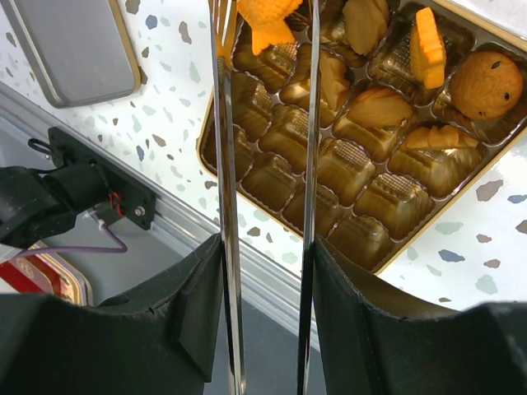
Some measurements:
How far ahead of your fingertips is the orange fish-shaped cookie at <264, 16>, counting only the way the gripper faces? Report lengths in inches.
Roughly 5.3 inches

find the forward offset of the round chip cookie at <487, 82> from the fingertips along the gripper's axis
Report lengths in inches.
Roughly 3.6 inches

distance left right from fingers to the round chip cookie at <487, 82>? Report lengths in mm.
Right: 128 millimetres

